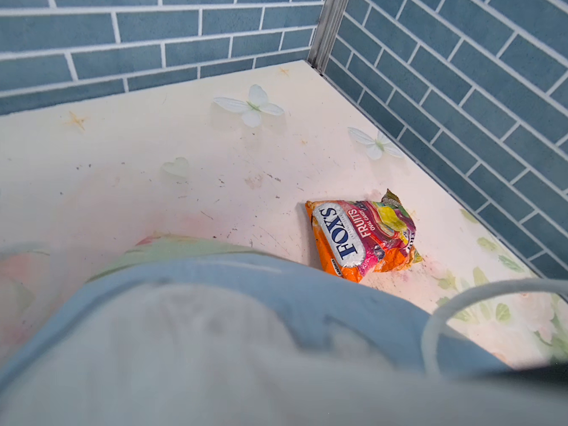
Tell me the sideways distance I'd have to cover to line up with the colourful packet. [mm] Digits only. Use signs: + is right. 78
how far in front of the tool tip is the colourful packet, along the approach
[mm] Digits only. 246
